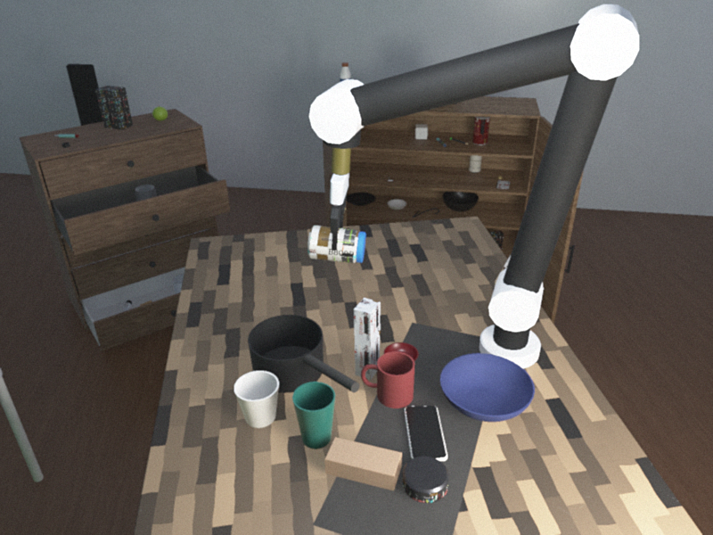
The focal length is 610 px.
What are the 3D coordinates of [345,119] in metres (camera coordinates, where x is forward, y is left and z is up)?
(1.252, 0.023, 0.305)

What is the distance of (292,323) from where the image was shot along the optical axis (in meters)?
1.453

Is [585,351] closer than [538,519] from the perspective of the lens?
No

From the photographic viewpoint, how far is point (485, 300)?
1652mm

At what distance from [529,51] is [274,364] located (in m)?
0.803

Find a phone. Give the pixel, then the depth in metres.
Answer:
(425, 432), 1.234 metres

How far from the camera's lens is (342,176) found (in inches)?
53.79

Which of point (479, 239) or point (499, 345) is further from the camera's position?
point (479, 239)

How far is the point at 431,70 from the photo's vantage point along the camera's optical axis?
117.8 centimetres

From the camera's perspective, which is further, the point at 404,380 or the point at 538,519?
the point at 404,380

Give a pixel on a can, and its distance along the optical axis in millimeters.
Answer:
(425,479), 1102 millimeters

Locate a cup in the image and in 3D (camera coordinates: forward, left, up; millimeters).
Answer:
[315,420], at (1157, 79, -292)

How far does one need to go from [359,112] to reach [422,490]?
2.453 feet

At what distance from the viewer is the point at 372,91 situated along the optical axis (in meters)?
1.231

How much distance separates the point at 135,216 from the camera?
2.328m

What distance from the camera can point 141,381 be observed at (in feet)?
7.764

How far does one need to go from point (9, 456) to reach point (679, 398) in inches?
94.06

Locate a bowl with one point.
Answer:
(487, 387)

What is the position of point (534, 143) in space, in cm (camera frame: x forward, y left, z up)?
(248.2, -72.9, 51.0)

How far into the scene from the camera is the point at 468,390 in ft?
4.413

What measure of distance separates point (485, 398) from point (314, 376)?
0.382 m
